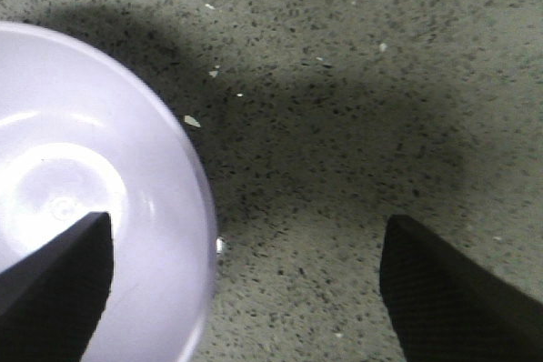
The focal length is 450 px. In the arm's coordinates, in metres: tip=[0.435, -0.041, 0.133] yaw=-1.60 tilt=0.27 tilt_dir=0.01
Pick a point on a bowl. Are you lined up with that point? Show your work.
Bowl: at (68, 138)
Spot straight below the gripper: (250, 188)
Error right in the picture ≈ -0.072 m
Error up in the picture ≈ 0.022 m
Picture right, in the arm's axes = (cos(yaw), sin(yaw)) = (cos(-1.60), sin(-1.60)) = (-0.029, -1.000)
Picture up, in the arm's axes = (-sin(yaw), cos(yaw)) = (1.000, -0.029)
Move = error right × picture right + error up × picture up = -0.072 × (-0.029, -1.000) + 0.022 × (1.000, -0.029) = (0.024, 0.071) m
Target = tip + move = (0.435, -0.041) + (0.024, 0.071) = (0.459, 0.030) m
Distance to move = √(0.024² + 0.071²) = 0.075 m
Lined up (within 0.02 m)? 0.075 ≥ 0.02, so no
